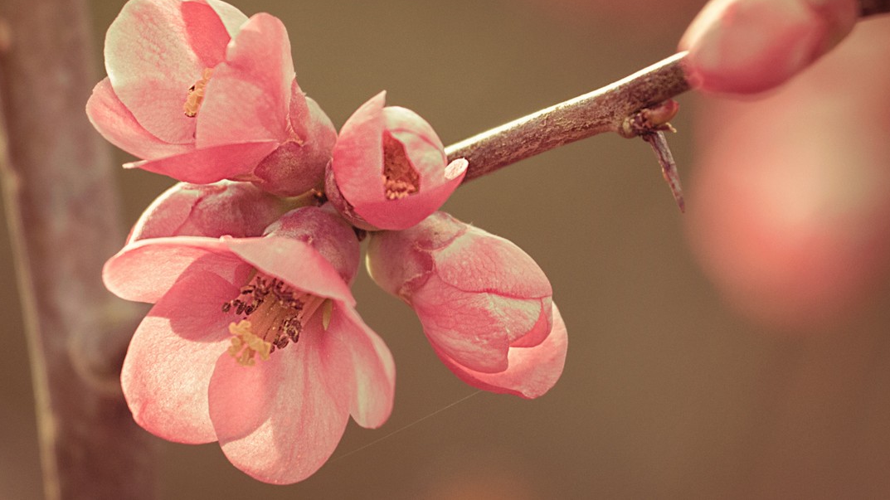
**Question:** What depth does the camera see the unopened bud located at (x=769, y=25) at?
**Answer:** Around 0.109 m.

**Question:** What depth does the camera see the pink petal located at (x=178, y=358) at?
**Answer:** Around 0.119 m.

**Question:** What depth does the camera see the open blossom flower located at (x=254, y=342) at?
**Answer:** Around 0.116 m.

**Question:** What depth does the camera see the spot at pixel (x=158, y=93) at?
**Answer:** Around 0.120 m.

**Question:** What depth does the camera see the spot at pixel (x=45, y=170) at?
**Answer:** Around 0.165 m.

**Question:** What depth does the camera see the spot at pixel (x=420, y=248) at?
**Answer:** Around 0.117 m.

